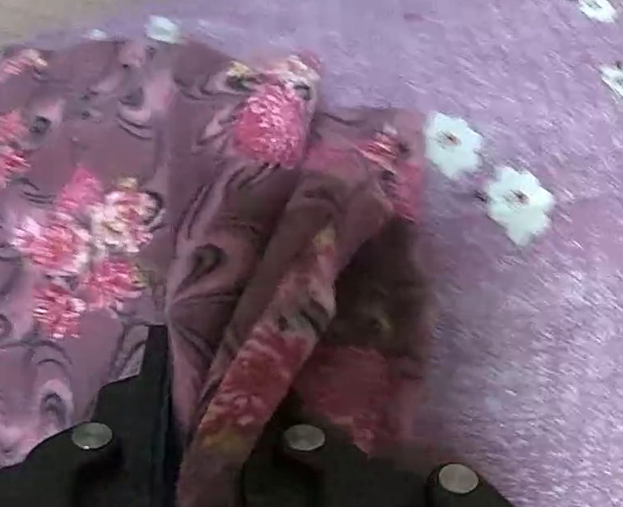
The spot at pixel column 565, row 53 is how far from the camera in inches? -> The depth is 6.9 inches.
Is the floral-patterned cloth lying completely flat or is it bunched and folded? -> It is bunched and folded near the gripper.
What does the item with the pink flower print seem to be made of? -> It seems to be made of soft fabric.
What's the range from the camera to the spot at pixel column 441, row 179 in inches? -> Looks like 6.8 inches.
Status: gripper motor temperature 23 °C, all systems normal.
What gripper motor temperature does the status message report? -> 23 °C
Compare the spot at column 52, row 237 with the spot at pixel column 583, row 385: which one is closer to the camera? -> Pretty sure it's the spot at pixel column 583, row 385.
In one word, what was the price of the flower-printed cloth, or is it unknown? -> Unknown
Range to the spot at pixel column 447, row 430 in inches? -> Around 5.5 inches.
